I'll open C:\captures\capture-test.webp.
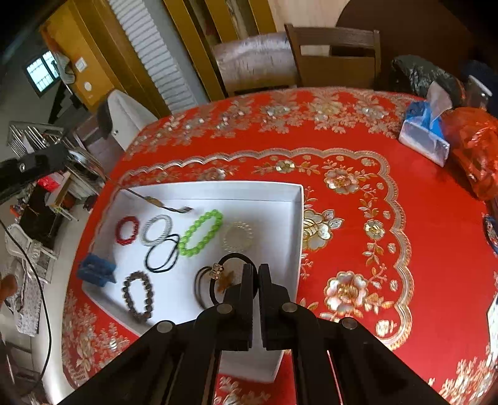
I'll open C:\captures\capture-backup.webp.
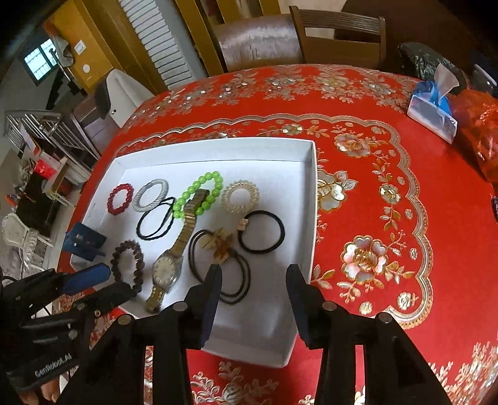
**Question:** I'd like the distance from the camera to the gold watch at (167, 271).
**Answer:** approx. 18.3 cm

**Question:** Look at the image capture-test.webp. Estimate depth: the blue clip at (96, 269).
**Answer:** approx. 22.3 cm

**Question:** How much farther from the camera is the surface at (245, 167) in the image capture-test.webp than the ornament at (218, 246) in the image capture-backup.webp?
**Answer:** 11.2 cm

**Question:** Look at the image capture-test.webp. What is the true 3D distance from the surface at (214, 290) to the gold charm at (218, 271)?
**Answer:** approx. 2.3 cm

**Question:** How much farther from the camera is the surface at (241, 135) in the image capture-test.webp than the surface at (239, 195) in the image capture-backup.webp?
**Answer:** 13.1 cm

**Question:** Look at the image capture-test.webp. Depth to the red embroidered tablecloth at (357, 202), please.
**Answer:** approx. 21.8 cm

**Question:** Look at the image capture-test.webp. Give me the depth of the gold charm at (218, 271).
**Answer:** approx. 21.5 cm

